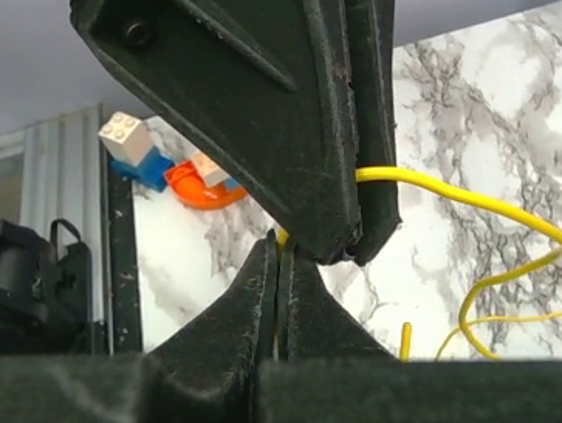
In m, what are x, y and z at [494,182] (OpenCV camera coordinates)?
(0.203, -0.028, 0.569)

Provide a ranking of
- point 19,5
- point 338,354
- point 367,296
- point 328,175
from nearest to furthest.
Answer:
point 338,354, point 328,175, point 367,296, point 19,5

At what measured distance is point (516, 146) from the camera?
58.4 centimetres

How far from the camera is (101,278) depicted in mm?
608

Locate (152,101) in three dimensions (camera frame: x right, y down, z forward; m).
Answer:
(-0.029, -0.025, 0.140)

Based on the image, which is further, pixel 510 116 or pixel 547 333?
pixel 510 116

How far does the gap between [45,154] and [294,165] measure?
2.103 ft

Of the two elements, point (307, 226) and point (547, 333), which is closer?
point (307, 226)

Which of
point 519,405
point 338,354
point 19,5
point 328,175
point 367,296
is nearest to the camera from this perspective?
point 519,405

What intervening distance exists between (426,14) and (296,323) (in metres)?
0.68

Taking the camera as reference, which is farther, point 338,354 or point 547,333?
point 547,333

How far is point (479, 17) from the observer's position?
718mm

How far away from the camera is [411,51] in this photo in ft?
2.24

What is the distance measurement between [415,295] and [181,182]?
0.26 meters

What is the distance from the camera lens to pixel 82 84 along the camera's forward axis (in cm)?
70.2

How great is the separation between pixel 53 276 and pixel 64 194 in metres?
0.19

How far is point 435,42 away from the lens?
68.1 centimetres

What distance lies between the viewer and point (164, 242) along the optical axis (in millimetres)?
608

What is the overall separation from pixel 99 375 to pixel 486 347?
496 millimetres

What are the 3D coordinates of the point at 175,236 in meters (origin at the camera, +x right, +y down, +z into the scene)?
(-0.104, 0.024, 0.610)

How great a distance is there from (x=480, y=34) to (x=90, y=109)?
1.528ft

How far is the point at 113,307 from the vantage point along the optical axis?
595 millimetres

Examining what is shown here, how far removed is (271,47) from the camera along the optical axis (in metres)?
0.13
